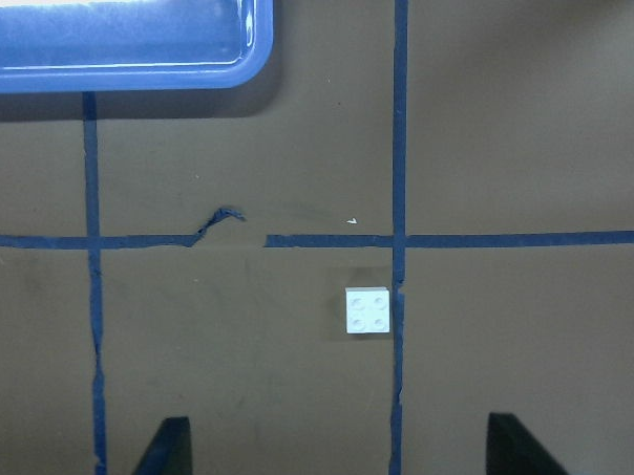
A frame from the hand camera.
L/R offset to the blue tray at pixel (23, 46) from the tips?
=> Roughly 223 millimeters left.
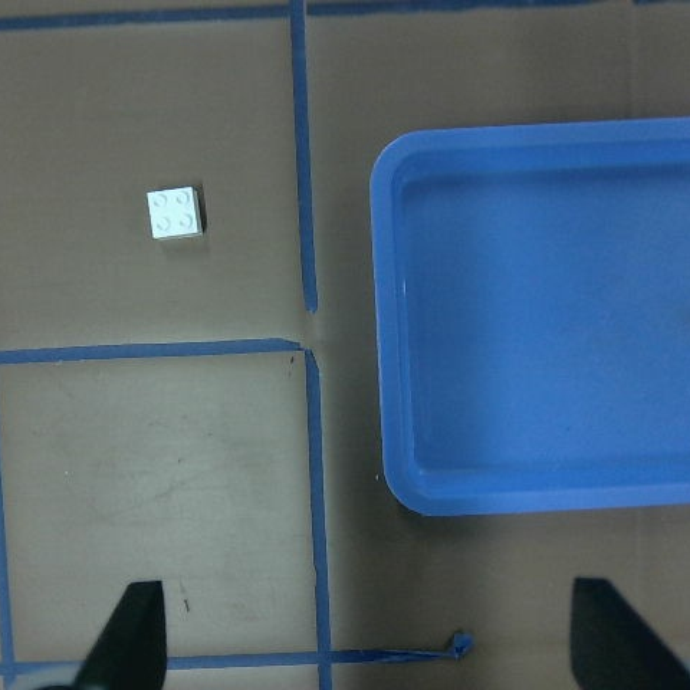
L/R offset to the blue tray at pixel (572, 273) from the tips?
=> Roughly 168 millimeters right.
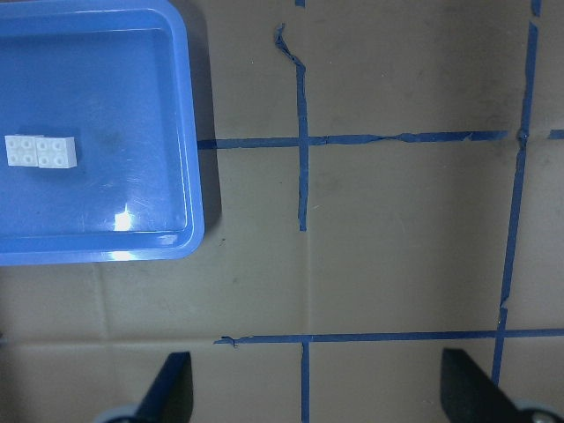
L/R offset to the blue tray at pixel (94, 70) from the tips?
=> Roughly 210 millimeters left.
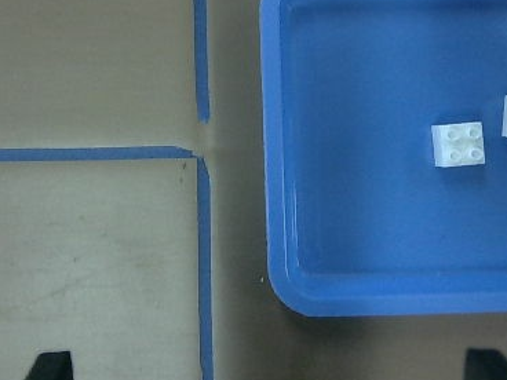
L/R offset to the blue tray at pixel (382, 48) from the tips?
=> Roughly 110 millimeters right.
